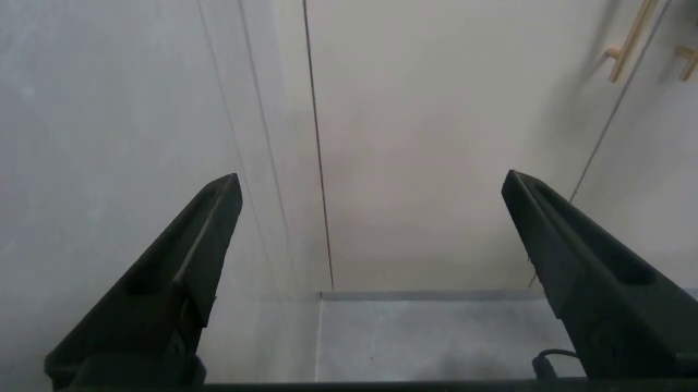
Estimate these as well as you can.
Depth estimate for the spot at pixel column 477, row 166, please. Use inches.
about 20.6 inches
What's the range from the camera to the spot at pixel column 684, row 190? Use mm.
about 551 millimetres
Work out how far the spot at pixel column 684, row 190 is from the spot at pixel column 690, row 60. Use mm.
about 238 millimetres
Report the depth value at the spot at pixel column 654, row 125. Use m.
about 0.479 metres
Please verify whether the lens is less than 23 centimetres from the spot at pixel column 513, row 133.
nope
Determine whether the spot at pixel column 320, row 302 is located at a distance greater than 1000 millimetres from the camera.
nope
